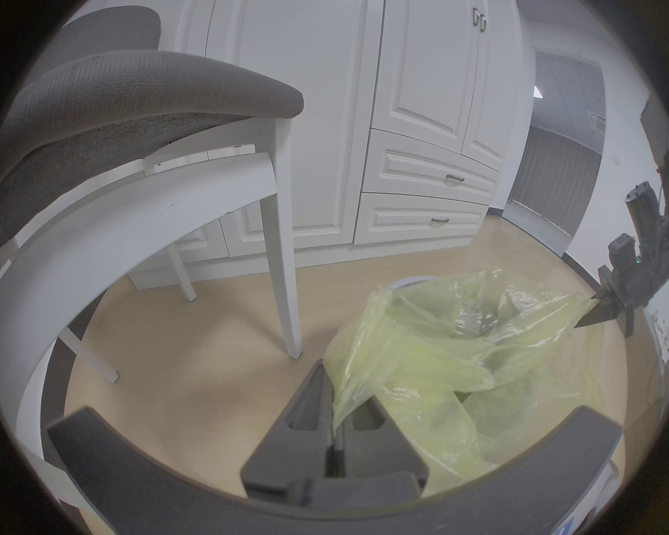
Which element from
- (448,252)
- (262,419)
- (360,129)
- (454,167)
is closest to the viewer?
(262,419)

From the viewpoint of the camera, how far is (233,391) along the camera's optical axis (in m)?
0.29

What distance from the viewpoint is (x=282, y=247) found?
19.7 centimetres

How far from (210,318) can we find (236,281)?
0.15 m

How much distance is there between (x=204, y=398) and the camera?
262 mm

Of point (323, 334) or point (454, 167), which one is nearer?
point (323, 334)

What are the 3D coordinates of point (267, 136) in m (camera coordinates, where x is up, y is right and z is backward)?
(0.114, -0.058, -0.129)

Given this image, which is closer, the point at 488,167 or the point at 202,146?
the point at 202,146

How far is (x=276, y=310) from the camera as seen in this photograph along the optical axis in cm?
47.3

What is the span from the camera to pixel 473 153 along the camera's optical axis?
529 millimetres

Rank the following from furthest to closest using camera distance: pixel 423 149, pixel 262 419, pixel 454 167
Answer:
pixel 454 167, pixel 423 149, pixel 262 419

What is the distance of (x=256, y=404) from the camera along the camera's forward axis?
0.913 feet

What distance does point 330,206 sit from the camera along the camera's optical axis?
508 mm

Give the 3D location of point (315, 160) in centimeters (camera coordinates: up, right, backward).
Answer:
(27.2, -4.7, -41.4)

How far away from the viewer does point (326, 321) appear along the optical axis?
0.46 m

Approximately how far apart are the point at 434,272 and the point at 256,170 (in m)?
0.74

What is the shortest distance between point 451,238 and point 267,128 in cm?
94.4

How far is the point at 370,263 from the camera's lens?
26.93 inches

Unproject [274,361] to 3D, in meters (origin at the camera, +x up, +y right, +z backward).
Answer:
(-0.203, -0.130, -0.357)

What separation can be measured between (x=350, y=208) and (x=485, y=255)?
2.937 feet

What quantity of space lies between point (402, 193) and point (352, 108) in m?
0.31

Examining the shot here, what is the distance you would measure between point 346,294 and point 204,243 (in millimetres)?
444
